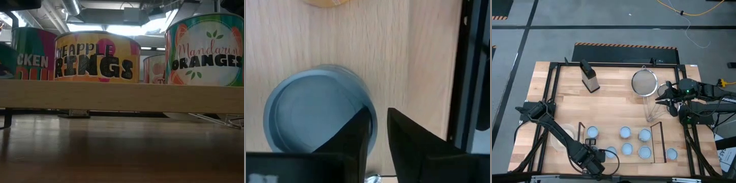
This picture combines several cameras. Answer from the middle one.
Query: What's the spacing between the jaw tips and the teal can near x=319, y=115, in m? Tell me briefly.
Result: The straight-line distance between the gripper tips and the teal can near x=319, y=115 is 0.040 meters.
